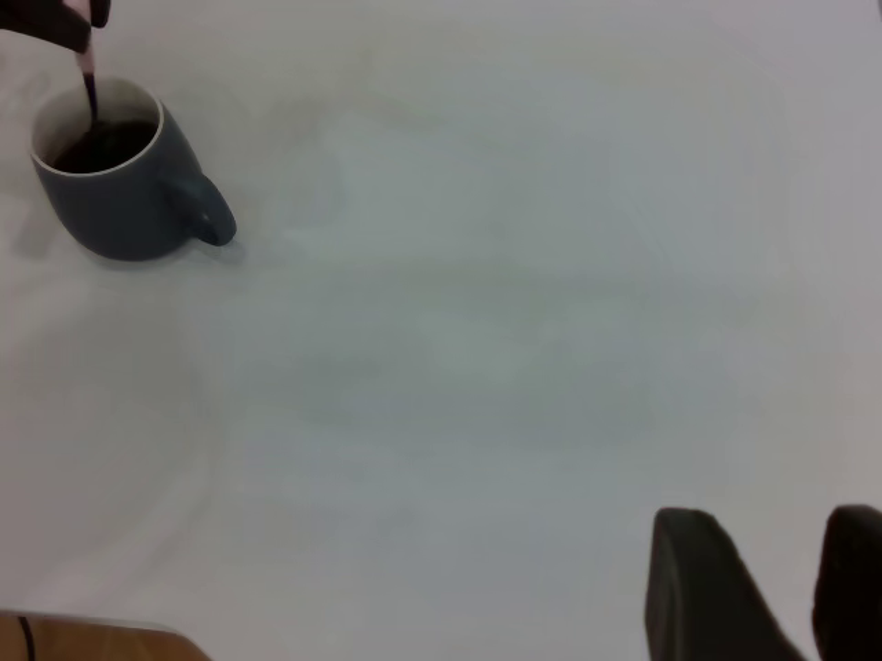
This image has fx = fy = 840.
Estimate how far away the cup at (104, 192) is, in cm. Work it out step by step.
Physical size ≈ 9.5 cm
Opposite edges: (60, 220), (186, 141)
Apparent size = √((186 − 60)² + (220 − 141)²) = 149 px
Depth = focal length × physical size / apparent size = 840 × 9.5 / 149 = 53.6 cm
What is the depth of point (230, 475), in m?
0.50
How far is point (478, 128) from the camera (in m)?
0.64
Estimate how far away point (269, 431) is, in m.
0.52
